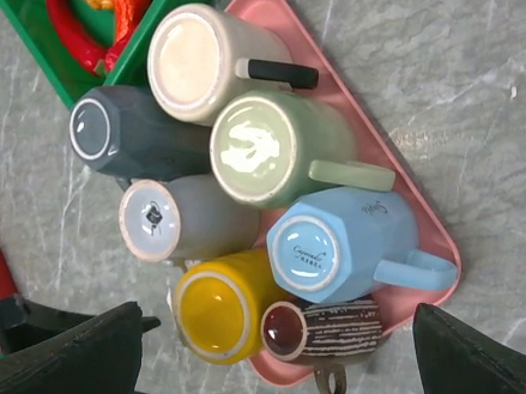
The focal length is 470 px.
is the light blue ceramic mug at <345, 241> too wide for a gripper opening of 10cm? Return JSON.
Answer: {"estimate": false}
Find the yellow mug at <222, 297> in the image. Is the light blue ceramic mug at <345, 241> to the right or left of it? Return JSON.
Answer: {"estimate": "right"}
